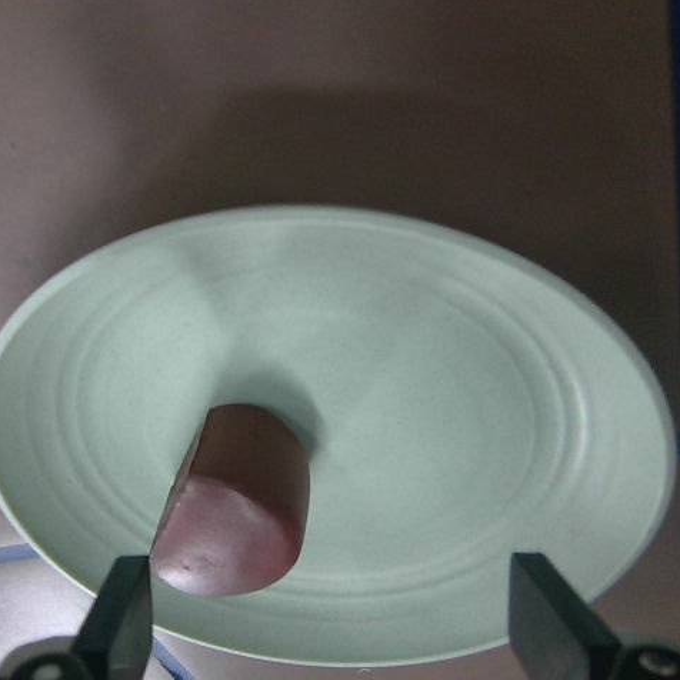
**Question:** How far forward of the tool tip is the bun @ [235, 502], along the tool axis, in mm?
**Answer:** The bun @ [235, 502] is 19 mm ahead.

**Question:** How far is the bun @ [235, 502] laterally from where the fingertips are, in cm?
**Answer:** Close to 2.3 cm left.

